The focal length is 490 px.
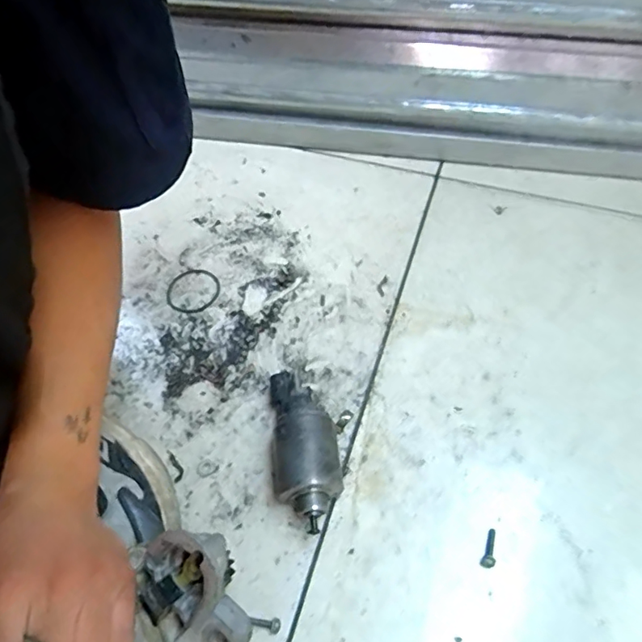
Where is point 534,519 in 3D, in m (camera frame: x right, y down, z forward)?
(0.173, 0.161, 0.400)

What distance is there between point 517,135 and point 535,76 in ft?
0.239

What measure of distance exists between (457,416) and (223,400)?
218 mm

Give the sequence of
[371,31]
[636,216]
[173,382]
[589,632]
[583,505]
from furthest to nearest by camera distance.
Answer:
1. [636,216]
2. [371,31]
3. [173,382]
4. [583,505]
5. [589,632]

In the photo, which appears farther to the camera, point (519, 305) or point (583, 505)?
point (519, 305)

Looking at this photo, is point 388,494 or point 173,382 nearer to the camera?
point 388,494

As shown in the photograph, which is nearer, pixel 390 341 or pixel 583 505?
pixel 583 505

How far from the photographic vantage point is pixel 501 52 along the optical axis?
0.550 m

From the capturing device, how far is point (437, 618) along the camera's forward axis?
0.362m

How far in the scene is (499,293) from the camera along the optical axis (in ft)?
1.737

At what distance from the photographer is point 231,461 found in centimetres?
43.3

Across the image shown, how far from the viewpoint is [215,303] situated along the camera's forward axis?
0.532 meters

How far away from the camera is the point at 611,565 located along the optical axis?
1.246 ft

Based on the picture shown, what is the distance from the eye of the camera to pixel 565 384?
0.475 meters

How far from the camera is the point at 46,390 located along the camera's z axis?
0.300 metres

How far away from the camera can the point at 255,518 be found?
0.405 metres

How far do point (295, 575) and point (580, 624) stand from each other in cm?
21.4

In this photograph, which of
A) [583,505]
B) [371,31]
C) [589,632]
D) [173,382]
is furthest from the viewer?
[371,31]

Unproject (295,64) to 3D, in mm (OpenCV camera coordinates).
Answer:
(-30, -305, 586)

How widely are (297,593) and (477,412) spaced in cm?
21.6

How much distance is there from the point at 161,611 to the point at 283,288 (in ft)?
1.096

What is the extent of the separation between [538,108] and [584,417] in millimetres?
375

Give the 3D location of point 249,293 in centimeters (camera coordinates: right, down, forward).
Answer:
(-7.8, -3.0, 53.8)
